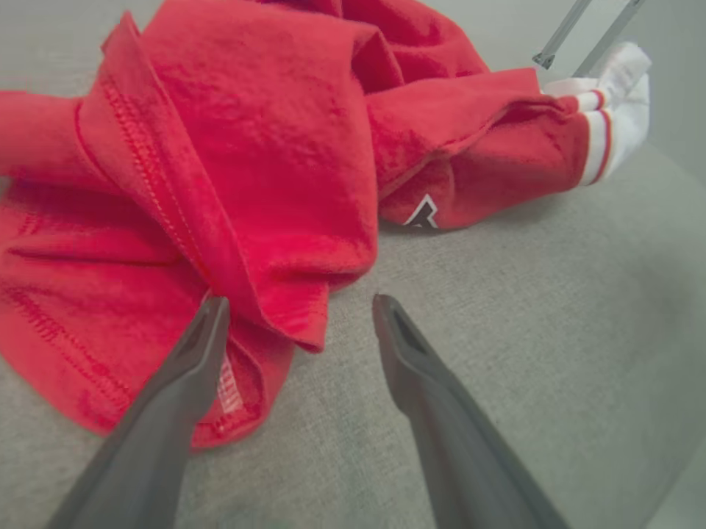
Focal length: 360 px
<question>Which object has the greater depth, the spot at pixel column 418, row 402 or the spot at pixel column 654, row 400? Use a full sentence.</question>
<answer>Of the spot at pixel column 418, row 402 and the spot at pixel column 654, row 400, the camera is farther from the spot at pixel column 654, row 400.</answer>
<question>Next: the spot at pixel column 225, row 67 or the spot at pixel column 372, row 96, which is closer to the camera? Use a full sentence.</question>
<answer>Between the spot at pixel column 225, row 67 and the spot at pixel column 372, row 96, the lens is nearest to the spot at pixel column 225, row 67.</answer>
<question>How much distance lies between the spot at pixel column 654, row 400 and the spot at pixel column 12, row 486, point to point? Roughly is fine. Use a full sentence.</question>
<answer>Taking depth into account, the spot at pixel column 654, row 400 and the spot at pixel column 12, row 486 are 28 centimeters apart.</answer>
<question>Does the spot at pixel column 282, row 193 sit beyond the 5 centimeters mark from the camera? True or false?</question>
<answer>True</answer>
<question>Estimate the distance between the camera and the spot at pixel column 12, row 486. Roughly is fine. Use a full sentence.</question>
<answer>From the viewpoint of this photo, the spot at pixel column 12, row 486 is 8 centimeters away.</answer>
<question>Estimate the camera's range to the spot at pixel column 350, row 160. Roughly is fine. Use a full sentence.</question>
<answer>The spot at pixel column 350, row 160 has a depth from the camera of 12 centimeters.</answer>
